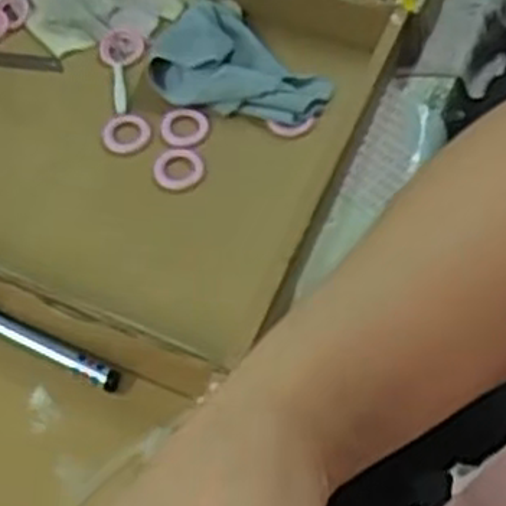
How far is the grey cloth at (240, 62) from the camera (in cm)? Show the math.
Edge pixels: (169, 23), (302, 124)
Physical size ~ 13.5 cm
Apparent size = sqrt((302 - 169)**2 + (124 - 23)**2) = 167 px
Focal length ~ 960 px
Distance = focal length * physical size / apparent size = 960 * 13.5 / 167 = 77.6 cm
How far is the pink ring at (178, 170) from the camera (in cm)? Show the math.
Edge pixels: (152, 170), (205, 170)
Physical size ~ 4.0 cm
Apparent size = 205 - 152 = 53 px
Distance = focal length * physical size / apparent size = 960 * 4.0 / 53 = 72.5 cm
